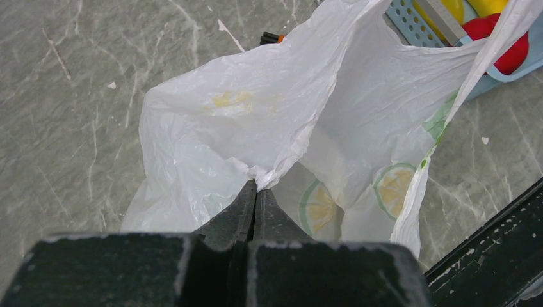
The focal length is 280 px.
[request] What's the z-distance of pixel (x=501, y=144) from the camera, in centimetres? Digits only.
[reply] 34.3
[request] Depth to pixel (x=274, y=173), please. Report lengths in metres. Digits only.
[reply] 0.139
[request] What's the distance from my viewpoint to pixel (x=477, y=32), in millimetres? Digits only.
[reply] 311
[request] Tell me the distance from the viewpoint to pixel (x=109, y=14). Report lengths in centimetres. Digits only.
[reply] 41.7
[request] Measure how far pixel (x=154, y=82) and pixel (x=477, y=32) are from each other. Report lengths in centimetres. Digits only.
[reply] 40.6
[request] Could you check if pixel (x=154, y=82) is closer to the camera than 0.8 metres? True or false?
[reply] True.
